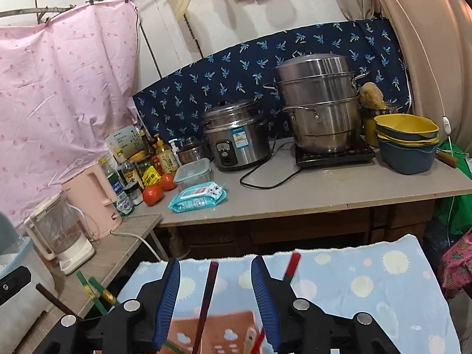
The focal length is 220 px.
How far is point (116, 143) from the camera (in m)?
1.044
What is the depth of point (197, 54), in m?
0.969
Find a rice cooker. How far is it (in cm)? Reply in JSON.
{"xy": [234, 128], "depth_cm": 77.3}
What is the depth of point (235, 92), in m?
0.946
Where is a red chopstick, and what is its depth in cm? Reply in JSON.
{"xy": [212, 272], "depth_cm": 19.4}
